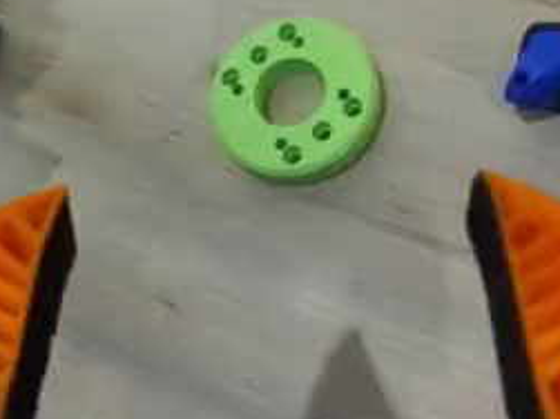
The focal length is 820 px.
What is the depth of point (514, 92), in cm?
37.6
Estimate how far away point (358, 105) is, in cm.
41.3
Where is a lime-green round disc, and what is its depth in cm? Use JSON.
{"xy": [288, 154], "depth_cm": 41.3}
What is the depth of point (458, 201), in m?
0.395
